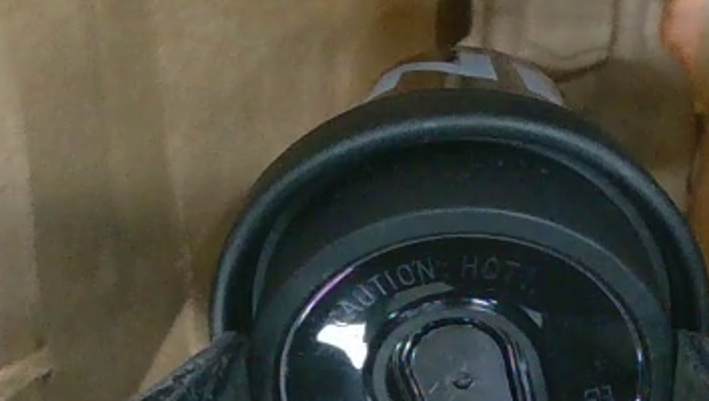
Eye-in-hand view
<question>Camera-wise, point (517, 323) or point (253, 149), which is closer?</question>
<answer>Point (517, 323).</answer>
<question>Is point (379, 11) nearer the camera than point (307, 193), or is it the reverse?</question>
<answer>Point (307, 193).</answer>
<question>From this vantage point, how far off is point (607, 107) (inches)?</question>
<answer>About 10 inches.</answer>
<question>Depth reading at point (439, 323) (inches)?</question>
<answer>About 5 inches.</answer>
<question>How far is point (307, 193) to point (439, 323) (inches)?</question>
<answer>About 1 inch.</answer>
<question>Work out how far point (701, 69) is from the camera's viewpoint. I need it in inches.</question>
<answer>About 10 inches.</answer>
